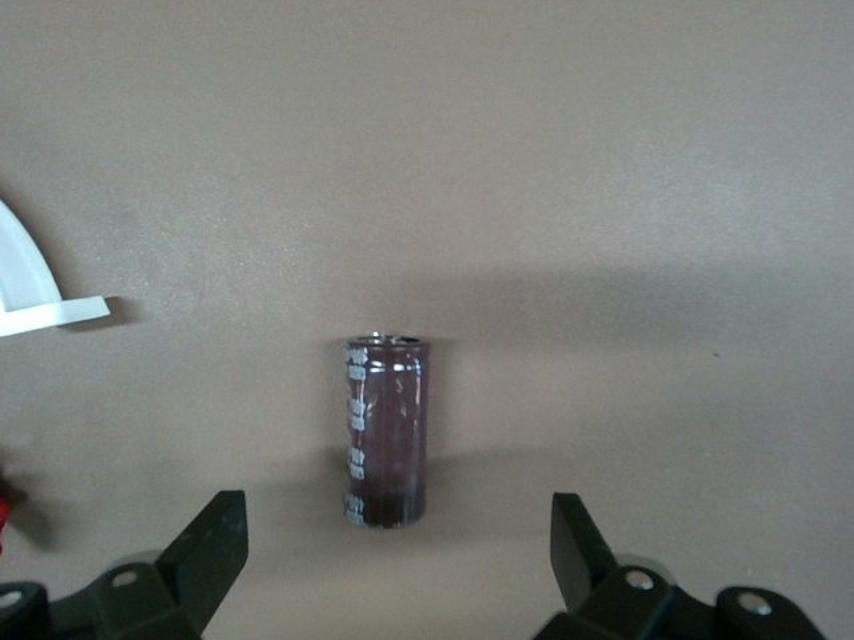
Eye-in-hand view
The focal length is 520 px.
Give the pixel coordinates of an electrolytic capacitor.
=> 388,431
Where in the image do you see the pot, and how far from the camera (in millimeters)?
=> No pot visible.
